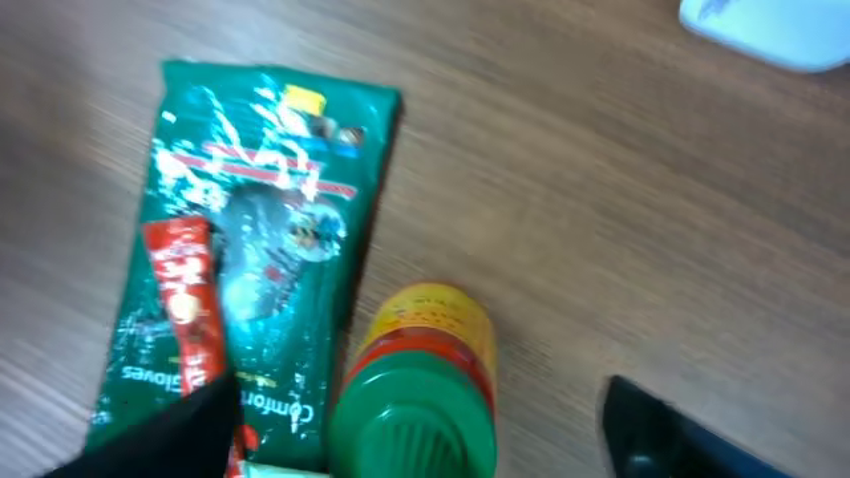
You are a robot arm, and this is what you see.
Query: Relative to where the hand is now, is the packet at (272, 133) left or right? Reply in plain English.
Result: left
Query: What is the fingertip distance to the pale tissue pack? Reply in plain English.
Result: Approximately 260 mm.
Query: With 70 mm more along my pointing direction, would I still be short of the packet at (272, 133)? Return a boolean.
Result: true
